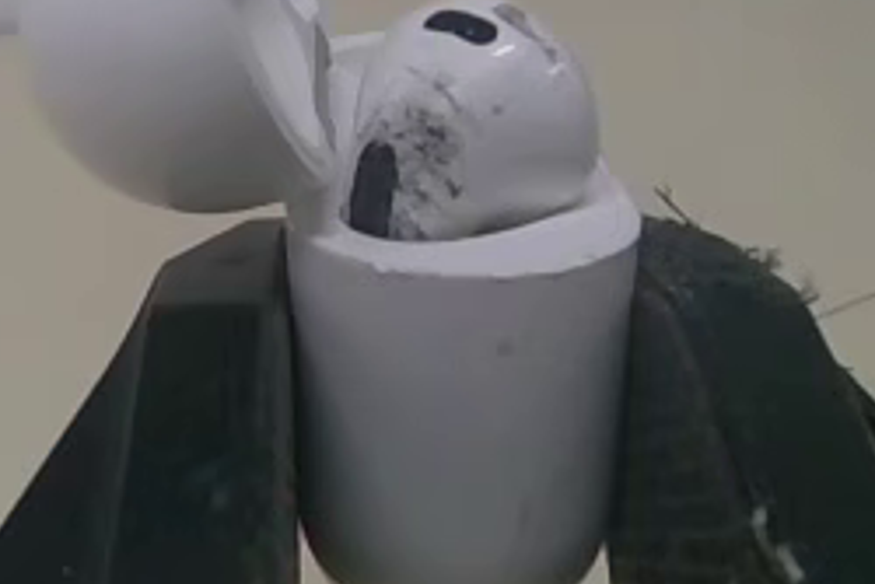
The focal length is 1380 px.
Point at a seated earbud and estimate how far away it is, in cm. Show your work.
Location: (474, 127)
Endpoints: (355, 118), (596, 118)
Span in pixels = 596 - 355 = 241 px
Real span ≈ 1.4 cm
Distance from the camera = focal length × real span / span in pixels = 1380 × 1.4 / 241 = 8.0 cm
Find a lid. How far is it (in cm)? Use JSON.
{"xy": [169, 8], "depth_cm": 7.0}
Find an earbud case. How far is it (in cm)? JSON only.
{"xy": [456, 358], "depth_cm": 7.5}
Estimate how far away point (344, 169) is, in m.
0.078
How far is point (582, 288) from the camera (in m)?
0.076
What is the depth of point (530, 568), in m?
0.080
